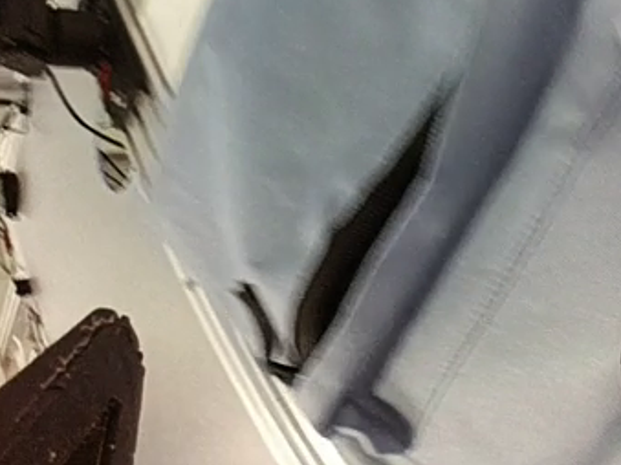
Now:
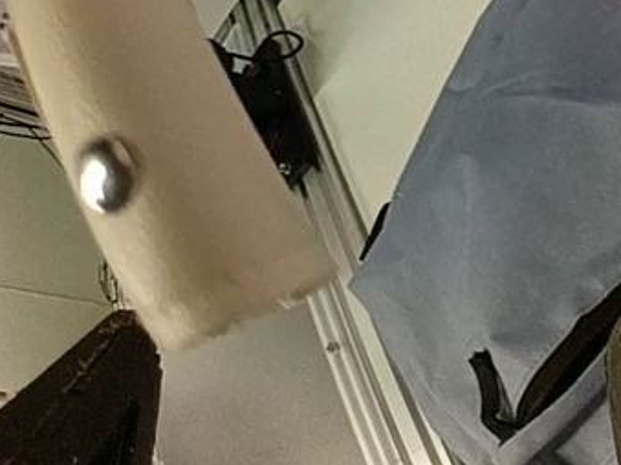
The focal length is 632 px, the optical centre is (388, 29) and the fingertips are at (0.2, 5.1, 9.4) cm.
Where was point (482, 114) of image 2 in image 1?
out of view
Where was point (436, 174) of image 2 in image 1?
[195, 75]
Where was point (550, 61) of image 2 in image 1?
out of view
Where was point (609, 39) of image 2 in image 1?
out of view
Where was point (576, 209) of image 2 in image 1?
[326, 92]
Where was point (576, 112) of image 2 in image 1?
out of view
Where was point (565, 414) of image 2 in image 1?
[350, 356]
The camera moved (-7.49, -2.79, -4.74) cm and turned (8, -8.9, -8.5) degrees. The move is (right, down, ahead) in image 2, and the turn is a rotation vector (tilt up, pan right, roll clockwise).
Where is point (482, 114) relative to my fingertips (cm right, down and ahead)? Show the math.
Match in image 1: out of view, so can't triangulate
Depth: about 31.5 cm
Right of the camera = (x - centre x) * depth / focal length = (482 - 388) * 31.5 / 632 = 4.7 cm
Down from the camera = (y - centre y) * depth / focal length = (114 - 29) * 31.5 / 632 = 4.2 cm
Offset = (right, down, depth) - fingertips = (4.7, 4.2, 31.5) - (0.2, 5.1, 9.4) = (4.5, -0.9, 22.1) cm
Between the fingers? no
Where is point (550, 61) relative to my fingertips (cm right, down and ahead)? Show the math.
Match in image 1: out of view, so can't triangulate
Depth: about 29.8 cm
Right of the camera: about 7.8 cm
Down from the camera: about 1.5 cm
Offset = (right, down, depth) - fingertips = (7.8, 1.5, 29.8) - (0.2, 5.1, 9.4) = (7.6, -3.6, 20.4) cm
Between the fingers? no
